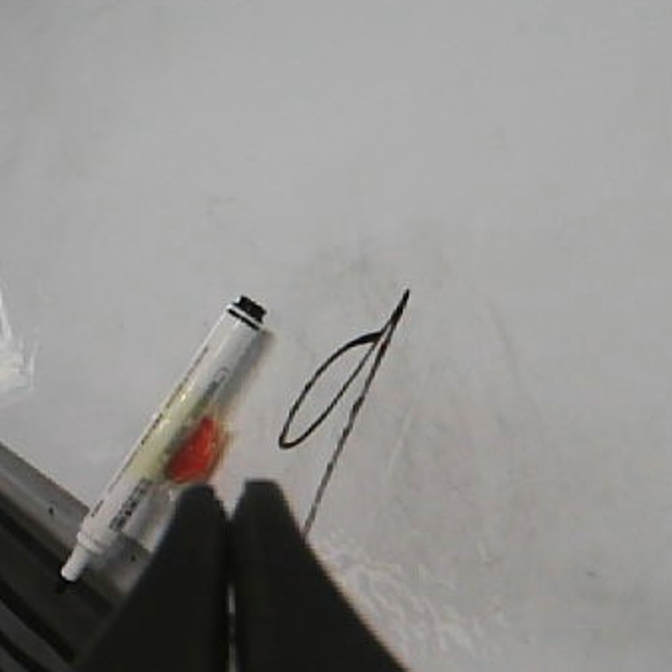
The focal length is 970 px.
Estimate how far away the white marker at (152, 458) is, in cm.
37.9
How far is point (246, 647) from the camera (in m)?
0.08
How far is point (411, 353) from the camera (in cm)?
34.5
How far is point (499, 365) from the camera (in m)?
0.32
